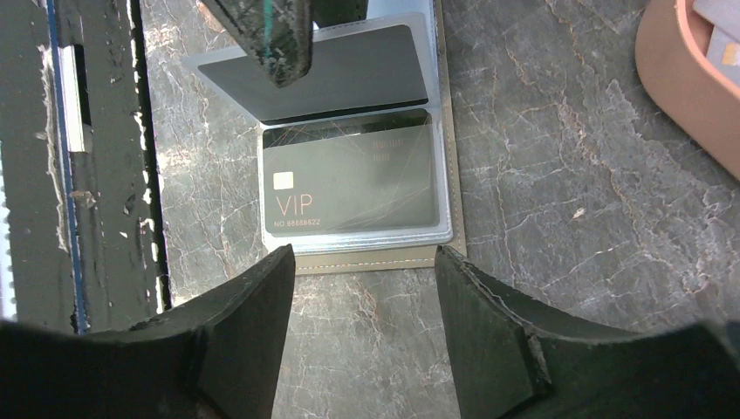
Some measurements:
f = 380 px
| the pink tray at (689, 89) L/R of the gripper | right |
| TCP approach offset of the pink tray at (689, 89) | 3.5 centimetres |
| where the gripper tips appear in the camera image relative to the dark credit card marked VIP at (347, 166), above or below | below |
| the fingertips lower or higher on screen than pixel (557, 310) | higher |
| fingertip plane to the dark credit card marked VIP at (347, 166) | 5.0 centimetres |
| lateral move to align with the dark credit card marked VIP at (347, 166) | 0.8 centimetres to the left |
